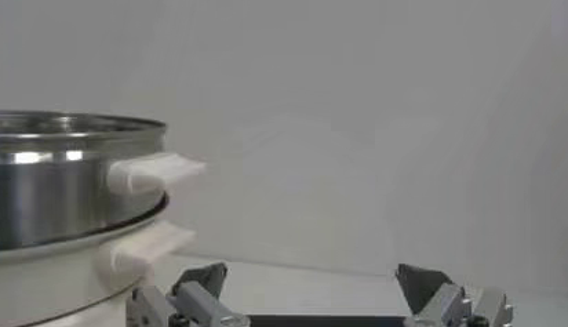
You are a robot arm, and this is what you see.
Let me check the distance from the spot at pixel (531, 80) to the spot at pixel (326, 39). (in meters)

roughly 0.280m

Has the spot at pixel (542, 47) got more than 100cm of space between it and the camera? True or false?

False.

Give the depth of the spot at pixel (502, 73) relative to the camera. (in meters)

It's about 0.595m away.

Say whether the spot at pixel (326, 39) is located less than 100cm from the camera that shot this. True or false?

True.

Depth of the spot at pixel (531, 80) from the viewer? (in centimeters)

I'd estimate 59.0cm.

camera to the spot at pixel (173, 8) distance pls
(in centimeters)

It's about 66.6cm away.

